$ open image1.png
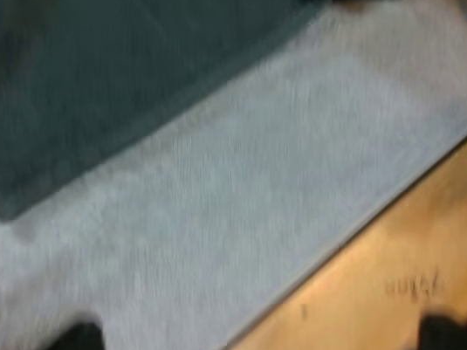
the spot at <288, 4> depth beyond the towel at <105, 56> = 8 cm.
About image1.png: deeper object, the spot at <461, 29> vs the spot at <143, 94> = The spot at <461, 29>.
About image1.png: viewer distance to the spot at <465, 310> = 44 cm.
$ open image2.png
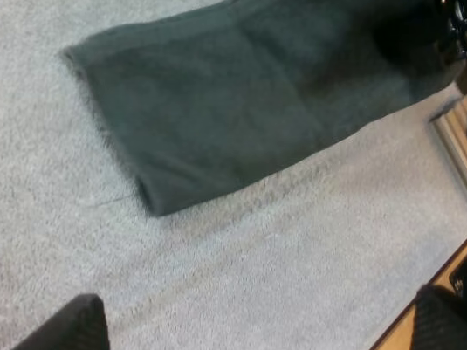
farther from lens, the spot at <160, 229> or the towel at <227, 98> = The towel at <227, 98>.
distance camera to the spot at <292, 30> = 46 cm.
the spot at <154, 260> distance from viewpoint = 34 cm.
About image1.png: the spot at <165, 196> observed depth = 32 cm.
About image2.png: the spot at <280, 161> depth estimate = 42 cm.
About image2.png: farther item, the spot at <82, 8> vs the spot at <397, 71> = The spot at <397, 71>.
